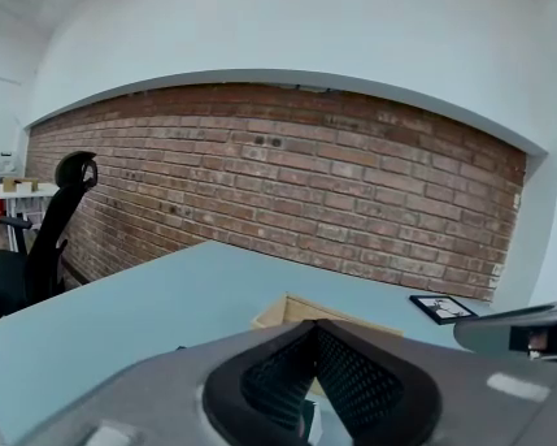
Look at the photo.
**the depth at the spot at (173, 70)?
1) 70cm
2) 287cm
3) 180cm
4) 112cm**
1

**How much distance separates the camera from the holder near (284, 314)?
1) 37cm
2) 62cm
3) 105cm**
1

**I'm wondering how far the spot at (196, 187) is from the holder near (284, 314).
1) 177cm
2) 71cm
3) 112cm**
2

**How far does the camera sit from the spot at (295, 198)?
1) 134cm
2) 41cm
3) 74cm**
3

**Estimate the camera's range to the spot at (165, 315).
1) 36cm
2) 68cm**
1

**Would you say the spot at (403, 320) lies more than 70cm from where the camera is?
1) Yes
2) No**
2

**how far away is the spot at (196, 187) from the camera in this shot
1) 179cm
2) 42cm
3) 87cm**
3

